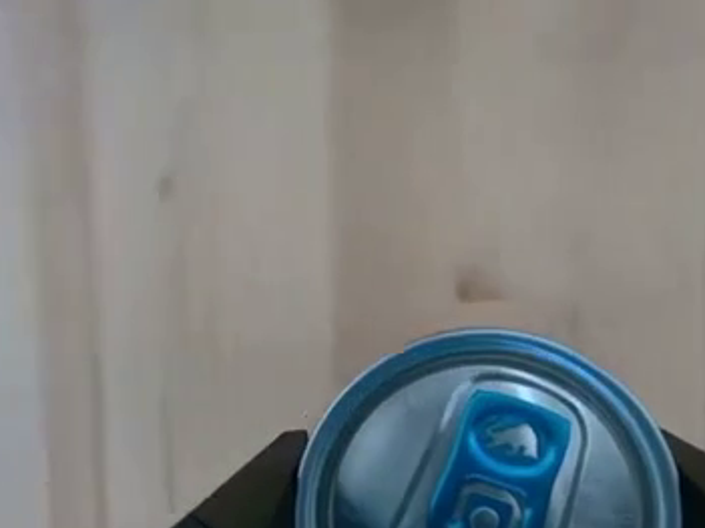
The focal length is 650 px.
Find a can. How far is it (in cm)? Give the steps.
Position in the image: (491, 498)
Edge pixels: (296, 521), (679, 521)
Apparent size = 679 - 296 = 383 px
Real size ≈ 5.3 cm
Depth = focal length * real size / apparent size = 650 * 5.3 / 383 = 9.0 cm
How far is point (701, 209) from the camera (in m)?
0.243
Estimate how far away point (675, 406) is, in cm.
25.0
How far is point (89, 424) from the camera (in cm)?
26.5
